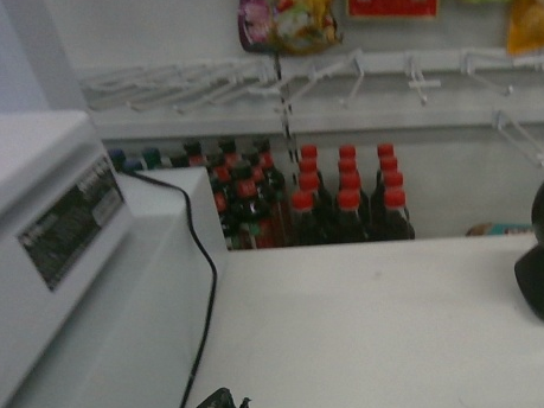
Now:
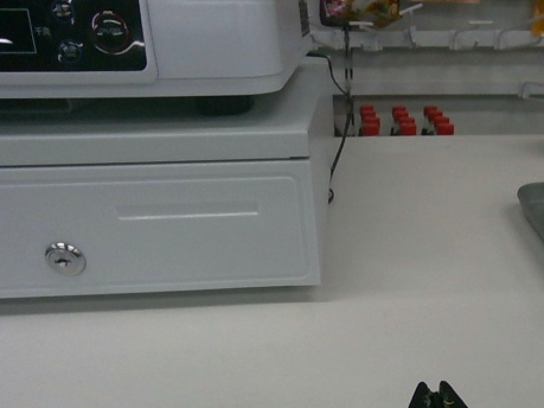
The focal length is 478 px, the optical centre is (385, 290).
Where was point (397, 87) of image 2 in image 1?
[346, 120]
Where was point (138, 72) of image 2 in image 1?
out of view
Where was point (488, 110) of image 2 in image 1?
[458, 142]
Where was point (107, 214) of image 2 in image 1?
out of view
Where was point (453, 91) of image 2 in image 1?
[413, 123]
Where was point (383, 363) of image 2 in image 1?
out of view
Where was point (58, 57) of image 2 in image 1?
out of view
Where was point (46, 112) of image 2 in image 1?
out of view
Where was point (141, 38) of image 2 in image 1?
out of view
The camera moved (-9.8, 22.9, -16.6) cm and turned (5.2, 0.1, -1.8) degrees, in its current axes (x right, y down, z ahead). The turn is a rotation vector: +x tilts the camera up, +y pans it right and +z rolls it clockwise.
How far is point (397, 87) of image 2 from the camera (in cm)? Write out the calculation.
Same point in image 1: (346, 120)
Lens distortion: small
Without the rotation = (346, 120) rotated by (-5.2, -0.1, 1.8) degrees = (351, 166)
Shift in y = 166 - 87 = 79 px
Pixels from centre = 166 - 290 = -124 px
Depth = (focal length * move down - pixels from centre * move ahead) / shift = (478 * 22.9 - (-124) * (-16.6)) / 79 = (10946.2 - 2058.4) / 79 = 8887.8 / 79 = 112.5 cm
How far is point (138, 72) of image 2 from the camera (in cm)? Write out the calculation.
Same point in image 1: out of view, so can't triangulate
Depth by eye ~ 23.8 cm
